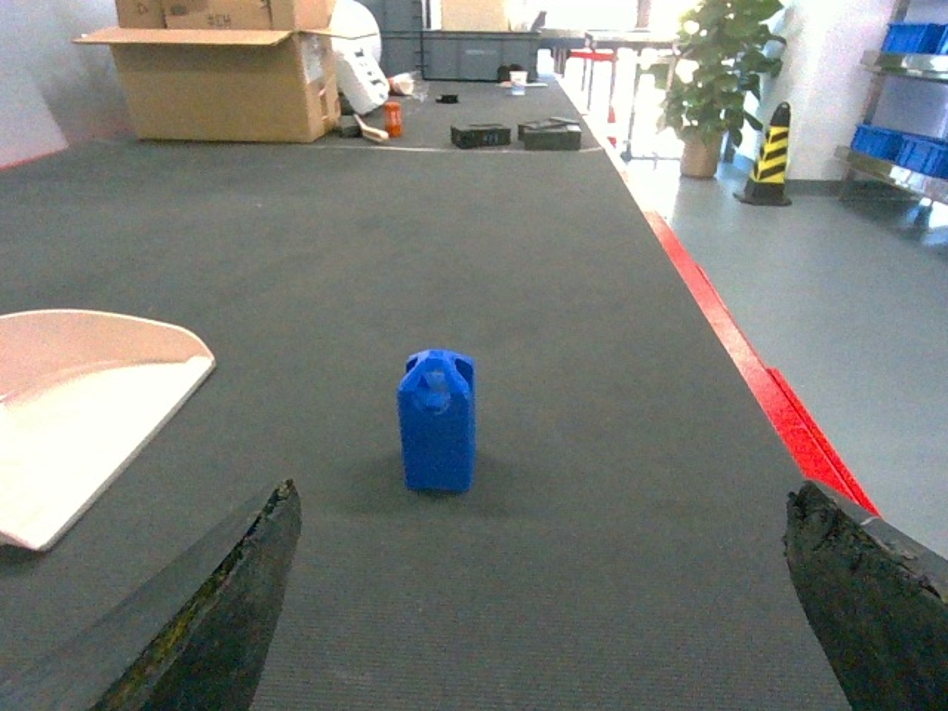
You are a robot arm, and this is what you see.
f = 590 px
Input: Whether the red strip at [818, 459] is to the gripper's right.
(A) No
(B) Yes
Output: B
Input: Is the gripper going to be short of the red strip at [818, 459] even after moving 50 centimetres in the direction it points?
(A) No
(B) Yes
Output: A
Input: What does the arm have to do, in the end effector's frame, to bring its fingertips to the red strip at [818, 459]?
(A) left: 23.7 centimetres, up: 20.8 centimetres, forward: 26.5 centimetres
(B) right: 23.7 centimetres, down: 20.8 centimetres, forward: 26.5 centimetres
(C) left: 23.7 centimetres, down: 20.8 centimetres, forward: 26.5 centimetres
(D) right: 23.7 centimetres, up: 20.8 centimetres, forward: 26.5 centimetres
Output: B
